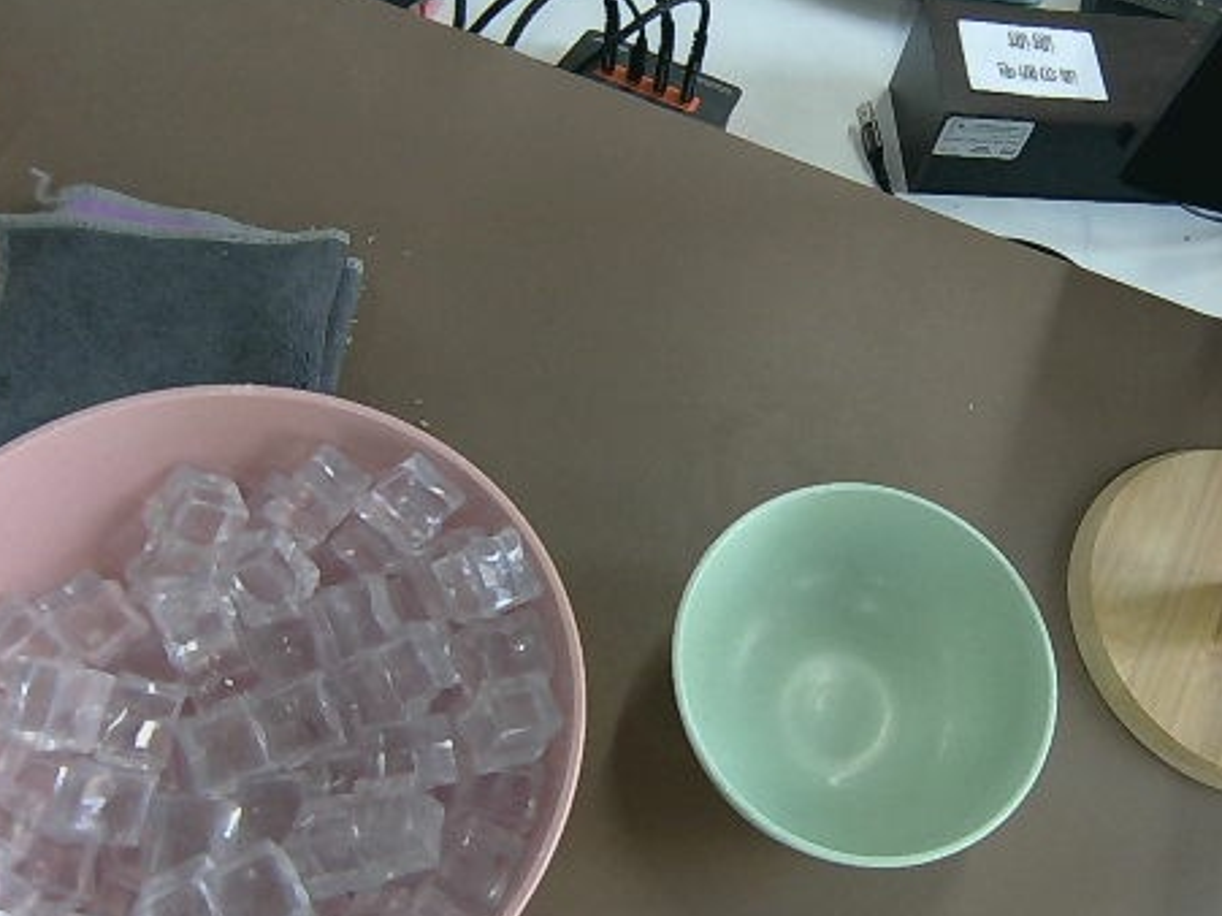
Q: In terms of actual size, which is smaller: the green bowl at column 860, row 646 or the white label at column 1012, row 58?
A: white label
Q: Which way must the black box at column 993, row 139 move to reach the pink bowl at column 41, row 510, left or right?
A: left
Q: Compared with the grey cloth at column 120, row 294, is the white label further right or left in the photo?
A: right
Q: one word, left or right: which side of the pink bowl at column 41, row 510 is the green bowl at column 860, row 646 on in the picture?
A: right
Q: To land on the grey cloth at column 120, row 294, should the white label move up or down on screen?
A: down
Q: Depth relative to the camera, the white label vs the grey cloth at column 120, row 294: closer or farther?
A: farther
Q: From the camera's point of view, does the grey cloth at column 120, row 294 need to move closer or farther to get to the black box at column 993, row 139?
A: farther
